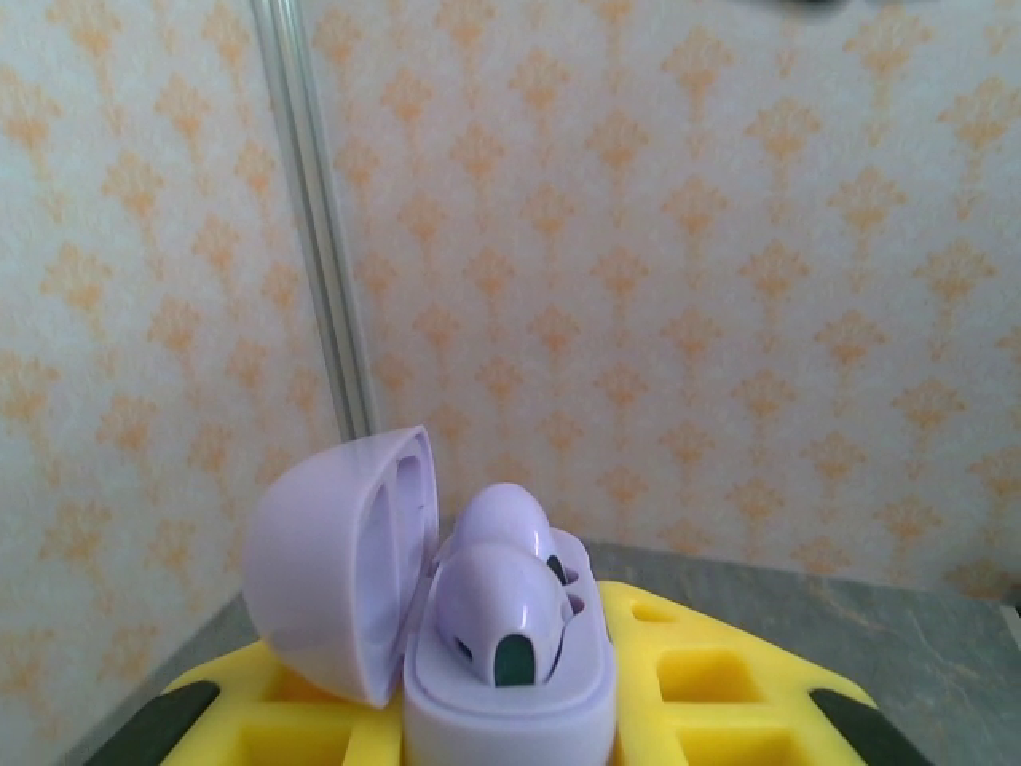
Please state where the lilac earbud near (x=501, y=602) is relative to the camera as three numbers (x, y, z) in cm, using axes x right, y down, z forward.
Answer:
[0.0, 1.9, 5.6]
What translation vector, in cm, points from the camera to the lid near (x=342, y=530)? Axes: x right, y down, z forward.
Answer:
[-1.5, 1.4, 5.9]
